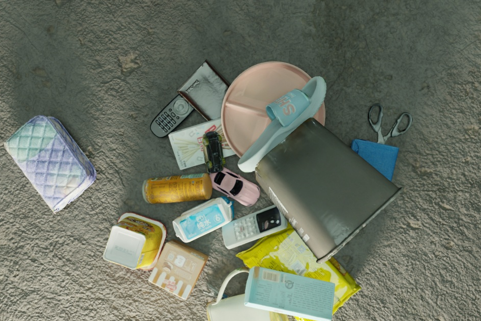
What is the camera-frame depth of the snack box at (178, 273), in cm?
102.5
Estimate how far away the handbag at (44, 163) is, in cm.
104.6
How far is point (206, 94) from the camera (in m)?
1.022
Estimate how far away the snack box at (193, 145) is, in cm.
103.6
